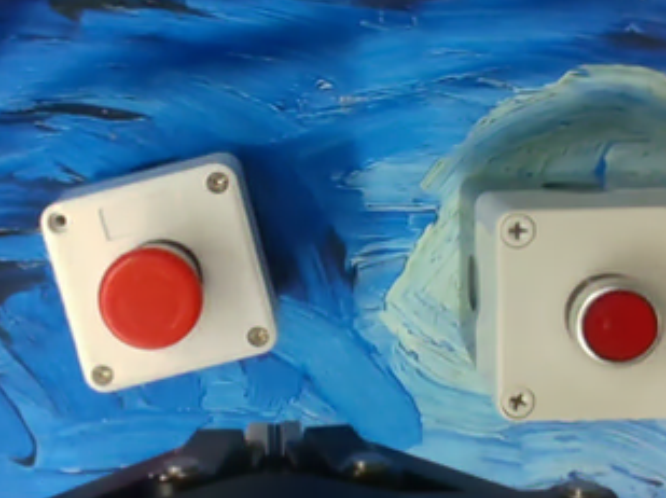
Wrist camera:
Ignore everything else; how wide is the red cap at (x=151, y=285) in centimeters? Roughly is fine. Leave out the unit.

3

